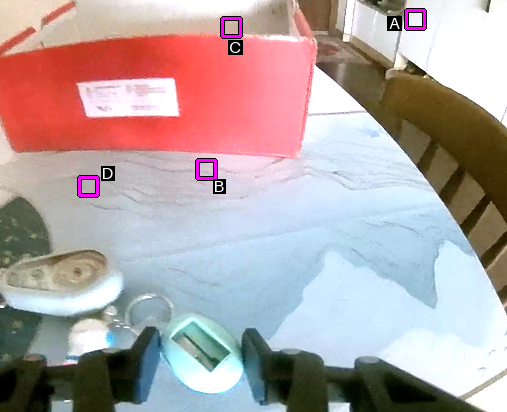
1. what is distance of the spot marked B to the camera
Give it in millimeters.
280
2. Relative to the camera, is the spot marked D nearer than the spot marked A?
Yes
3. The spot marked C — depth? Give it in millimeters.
399
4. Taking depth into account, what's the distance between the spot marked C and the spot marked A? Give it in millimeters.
2102
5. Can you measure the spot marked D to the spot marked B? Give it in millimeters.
95
